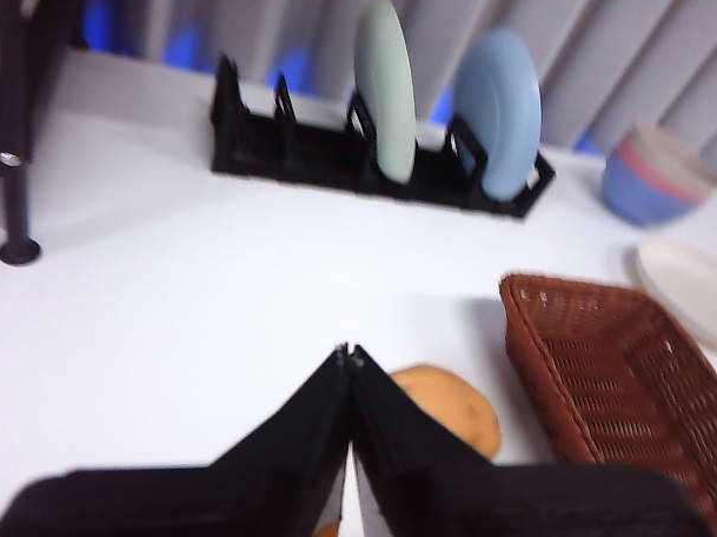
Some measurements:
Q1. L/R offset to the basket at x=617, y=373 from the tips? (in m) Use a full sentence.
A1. The arm's lateral step to align the jaws with the basket at x=617, y=373 is 0.241 meters to the right.

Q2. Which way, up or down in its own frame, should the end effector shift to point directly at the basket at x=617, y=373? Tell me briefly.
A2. Shift down.

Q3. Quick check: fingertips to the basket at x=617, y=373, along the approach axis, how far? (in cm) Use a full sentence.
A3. Ignoring sideways offset, the basket at x=617, y=373 is ahead of the fingertips along the tool axis by 29.9 centimeters.

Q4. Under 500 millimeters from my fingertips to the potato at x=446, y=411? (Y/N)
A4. Y

